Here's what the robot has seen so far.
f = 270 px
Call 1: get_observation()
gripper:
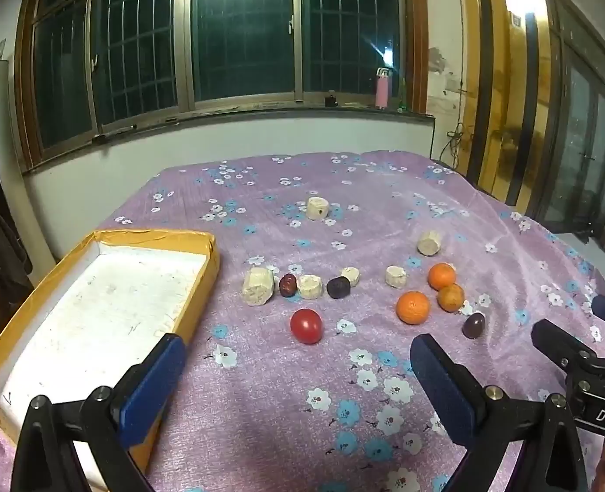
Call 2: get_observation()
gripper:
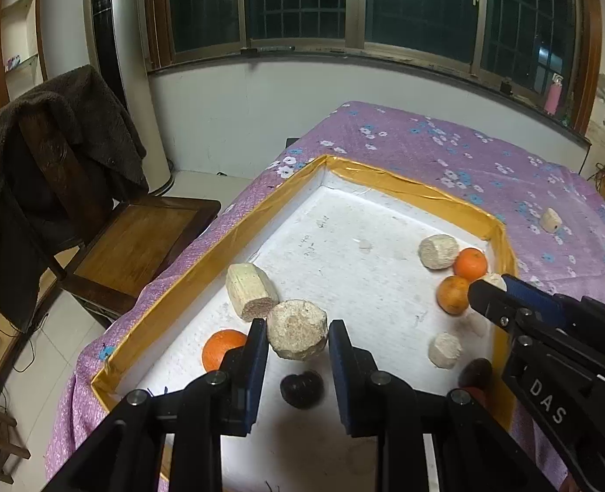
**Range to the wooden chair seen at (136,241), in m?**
0.645 meters

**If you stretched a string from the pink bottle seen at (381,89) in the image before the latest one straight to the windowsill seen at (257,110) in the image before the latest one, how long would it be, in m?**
0.649 meters

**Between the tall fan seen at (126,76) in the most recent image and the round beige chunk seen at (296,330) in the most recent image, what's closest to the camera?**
the round beige chunk

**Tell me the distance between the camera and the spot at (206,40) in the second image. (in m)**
1.230 meters

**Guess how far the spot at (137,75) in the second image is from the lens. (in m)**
1.135 meters

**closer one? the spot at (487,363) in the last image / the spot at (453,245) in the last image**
the spot at (487,363) in the last image

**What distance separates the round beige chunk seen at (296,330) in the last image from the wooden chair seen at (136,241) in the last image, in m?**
0.705 meters

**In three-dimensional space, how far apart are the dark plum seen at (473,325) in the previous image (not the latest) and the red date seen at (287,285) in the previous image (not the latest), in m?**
0.199 meters

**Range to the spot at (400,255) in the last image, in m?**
0.237 meters

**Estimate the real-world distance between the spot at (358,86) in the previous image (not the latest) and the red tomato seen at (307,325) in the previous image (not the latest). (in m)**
1.540 meters

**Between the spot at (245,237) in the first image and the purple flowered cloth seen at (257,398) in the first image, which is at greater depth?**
the spot at (245,237) in the first image

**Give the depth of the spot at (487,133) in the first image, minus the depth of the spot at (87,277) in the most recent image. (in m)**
0.572 meters

